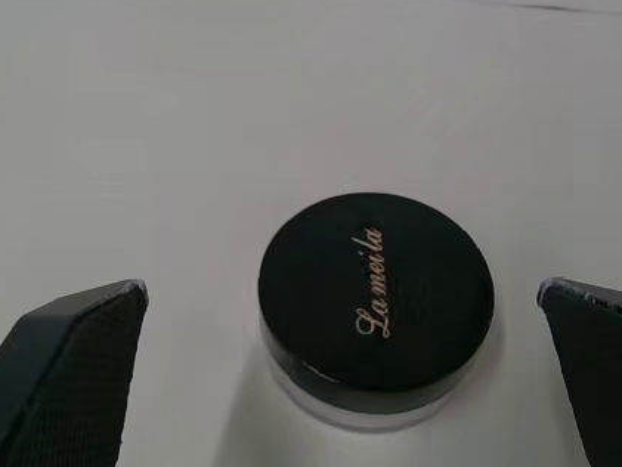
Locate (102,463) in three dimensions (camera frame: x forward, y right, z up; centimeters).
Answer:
(7.7, -2.8, -3.1)

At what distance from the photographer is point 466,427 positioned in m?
0.13

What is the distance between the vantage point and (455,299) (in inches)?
4.96

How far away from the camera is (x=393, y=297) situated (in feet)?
0.42

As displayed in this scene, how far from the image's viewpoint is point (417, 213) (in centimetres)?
13.8

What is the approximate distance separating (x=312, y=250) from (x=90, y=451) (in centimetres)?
7.2

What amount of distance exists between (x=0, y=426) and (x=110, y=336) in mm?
26

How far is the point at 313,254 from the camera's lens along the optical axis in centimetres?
13.4

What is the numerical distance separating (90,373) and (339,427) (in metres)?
0.07

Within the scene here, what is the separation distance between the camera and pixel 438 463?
0.12 meters

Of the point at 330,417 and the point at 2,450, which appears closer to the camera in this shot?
the point at 2,450

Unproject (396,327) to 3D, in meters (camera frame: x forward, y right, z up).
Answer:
(0.124, 0.018, -0.020)

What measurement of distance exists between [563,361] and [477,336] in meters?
0.03

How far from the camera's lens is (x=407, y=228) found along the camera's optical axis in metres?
0.14

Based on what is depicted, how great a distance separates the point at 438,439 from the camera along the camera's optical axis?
12.9 cm

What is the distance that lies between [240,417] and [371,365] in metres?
0.04

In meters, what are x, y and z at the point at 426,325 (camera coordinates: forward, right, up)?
(0.123, 0.024, -0.019)

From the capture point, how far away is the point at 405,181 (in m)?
0.18

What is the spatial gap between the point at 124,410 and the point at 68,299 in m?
0.02
